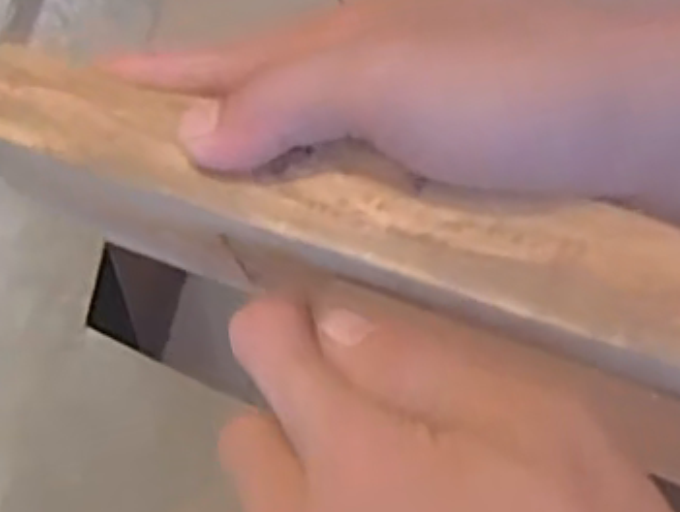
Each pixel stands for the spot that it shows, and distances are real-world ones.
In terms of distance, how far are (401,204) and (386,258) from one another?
15 millimetres

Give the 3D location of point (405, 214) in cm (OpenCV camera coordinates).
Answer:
(1.6, -1.0, 27.7)

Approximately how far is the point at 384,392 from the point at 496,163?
0.198ft

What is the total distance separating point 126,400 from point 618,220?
0.540 metres

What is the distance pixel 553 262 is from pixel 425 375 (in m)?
0.041

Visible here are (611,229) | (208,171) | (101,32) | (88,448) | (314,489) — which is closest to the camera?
(314,489)

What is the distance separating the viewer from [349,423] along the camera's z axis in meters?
0.244

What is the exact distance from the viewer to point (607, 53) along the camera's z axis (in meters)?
0.259

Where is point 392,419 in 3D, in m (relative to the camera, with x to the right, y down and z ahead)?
(0.011, 0.036, 0.245)

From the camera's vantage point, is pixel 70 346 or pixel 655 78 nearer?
pixel 655 78

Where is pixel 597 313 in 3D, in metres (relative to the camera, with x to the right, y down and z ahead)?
(0.058, 0.013, 0.254)

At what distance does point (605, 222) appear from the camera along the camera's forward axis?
0.263 meters

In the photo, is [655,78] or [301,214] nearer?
[655,78]

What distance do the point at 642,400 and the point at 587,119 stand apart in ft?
0.216

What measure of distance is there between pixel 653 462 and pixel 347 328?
7.6cm

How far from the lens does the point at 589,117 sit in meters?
0.261

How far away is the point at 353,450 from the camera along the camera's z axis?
0.787ft

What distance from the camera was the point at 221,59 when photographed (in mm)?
313

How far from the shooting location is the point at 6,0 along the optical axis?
959 millimetres

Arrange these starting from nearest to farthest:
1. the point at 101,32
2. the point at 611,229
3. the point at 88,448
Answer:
the point at 611,229
the point at 88,448
the point at 101,32

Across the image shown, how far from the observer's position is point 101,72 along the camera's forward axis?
0.323 m

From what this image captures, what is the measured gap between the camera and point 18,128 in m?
0.319

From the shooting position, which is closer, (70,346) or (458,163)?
(458,163)
